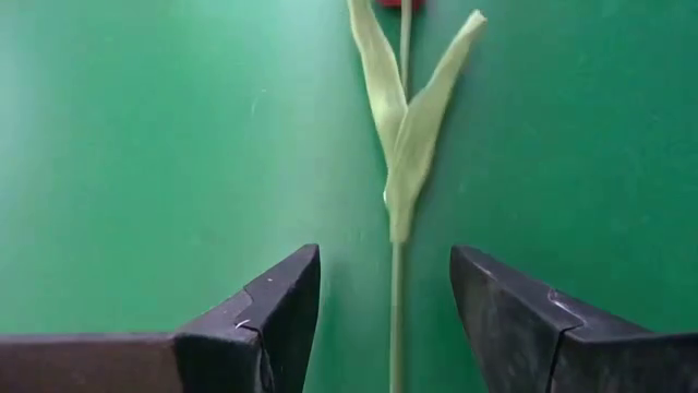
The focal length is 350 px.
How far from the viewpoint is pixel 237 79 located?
0.16 meters

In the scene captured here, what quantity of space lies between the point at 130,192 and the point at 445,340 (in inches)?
5.31

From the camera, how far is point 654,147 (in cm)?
13.8

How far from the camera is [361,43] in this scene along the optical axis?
15.2cm

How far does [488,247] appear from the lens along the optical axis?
5.01 inches

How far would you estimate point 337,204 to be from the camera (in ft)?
0.45

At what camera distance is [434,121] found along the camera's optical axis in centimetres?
13.7

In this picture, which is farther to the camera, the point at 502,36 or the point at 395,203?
the point at 502,36

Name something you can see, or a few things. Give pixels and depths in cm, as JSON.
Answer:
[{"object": "red tulip", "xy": [395, 164], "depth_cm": 13.3}]

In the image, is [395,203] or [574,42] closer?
[395,203]

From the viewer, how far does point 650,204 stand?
130 mm

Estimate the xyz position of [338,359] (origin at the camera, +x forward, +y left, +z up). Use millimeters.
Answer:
(117, 5, -53)

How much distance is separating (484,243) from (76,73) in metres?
0.20

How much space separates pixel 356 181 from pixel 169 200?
0.08 metres

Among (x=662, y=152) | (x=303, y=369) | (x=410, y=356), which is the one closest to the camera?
(x=303, y=369)

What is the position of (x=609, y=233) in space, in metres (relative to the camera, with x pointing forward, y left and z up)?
(0.127, -0.093, -0.012)

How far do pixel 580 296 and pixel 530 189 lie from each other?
41mm

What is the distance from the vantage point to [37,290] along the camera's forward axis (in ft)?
0.43
